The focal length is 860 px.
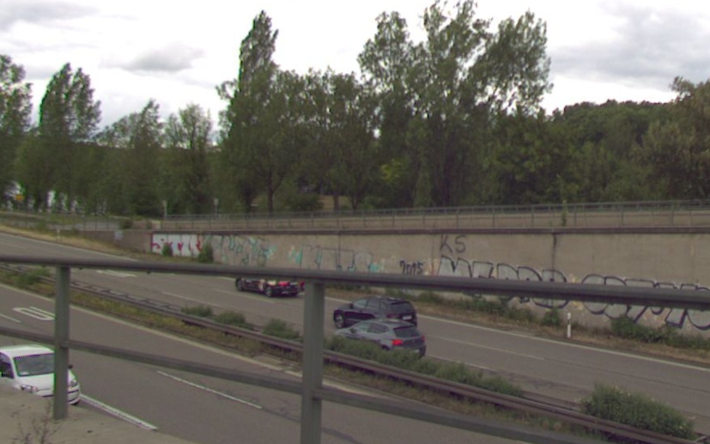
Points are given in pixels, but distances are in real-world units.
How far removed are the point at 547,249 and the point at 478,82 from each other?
971 inches

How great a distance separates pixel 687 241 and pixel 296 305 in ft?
69.6

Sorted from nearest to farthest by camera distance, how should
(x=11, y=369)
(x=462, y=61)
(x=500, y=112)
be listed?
(x=11, y=369), (x=462, y=61), (x=500, y=112)

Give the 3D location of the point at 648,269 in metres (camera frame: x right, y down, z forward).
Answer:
(12.83, 2.00, 36.35)

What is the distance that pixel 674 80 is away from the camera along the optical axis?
151 ft

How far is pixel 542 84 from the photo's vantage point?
6367 centimetres

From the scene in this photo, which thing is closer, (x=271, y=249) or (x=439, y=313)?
(x=439, y=313)

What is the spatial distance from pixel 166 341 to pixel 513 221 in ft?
74.5

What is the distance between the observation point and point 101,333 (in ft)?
122

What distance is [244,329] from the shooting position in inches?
1359

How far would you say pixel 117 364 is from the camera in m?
31.0

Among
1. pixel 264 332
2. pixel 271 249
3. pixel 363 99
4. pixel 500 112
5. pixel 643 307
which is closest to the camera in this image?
pixel 264 332

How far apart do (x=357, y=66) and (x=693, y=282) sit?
127ft

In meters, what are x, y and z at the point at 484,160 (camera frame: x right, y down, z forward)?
(9.58, -4.42, 62.39)

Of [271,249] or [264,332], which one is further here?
[271,249]

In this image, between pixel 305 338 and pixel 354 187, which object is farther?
pixel 354 187

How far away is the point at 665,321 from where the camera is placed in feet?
117

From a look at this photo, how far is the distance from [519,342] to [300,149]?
3182 centimetres

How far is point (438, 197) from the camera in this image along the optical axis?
6977cm

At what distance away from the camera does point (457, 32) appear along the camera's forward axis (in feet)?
203

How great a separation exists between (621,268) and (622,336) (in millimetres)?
2932

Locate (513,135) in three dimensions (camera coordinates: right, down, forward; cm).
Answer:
(1024, -541, 5404)

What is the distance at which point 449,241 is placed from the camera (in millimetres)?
45328
